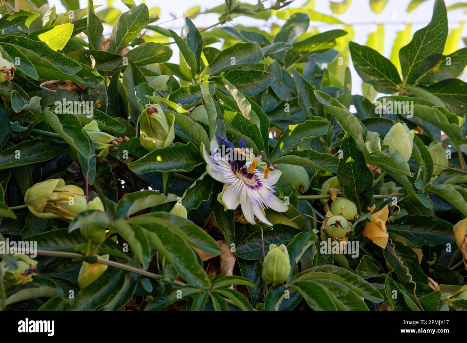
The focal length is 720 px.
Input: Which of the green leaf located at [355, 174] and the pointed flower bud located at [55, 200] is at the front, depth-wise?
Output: the pointed flower bud
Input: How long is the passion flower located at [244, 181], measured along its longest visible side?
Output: approximately 89mm
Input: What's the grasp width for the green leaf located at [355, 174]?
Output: approximately 31mm
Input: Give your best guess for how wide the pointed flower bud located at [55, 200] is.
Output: approximately 30mm
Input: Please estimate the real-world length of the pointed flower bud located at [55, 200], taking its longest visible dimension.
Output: approximately 48mm
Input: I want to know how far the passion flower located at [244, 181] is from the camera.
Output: approximately 631mm
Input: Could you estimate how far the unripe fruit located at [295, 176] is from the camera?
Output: approximately 686mm
